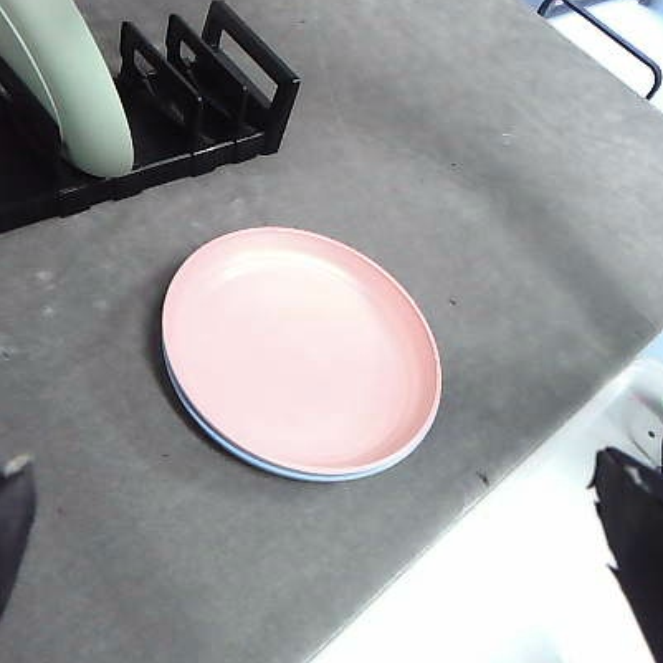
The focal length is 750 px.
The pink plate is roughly 20 cm across.
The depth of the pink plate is 54 cm.
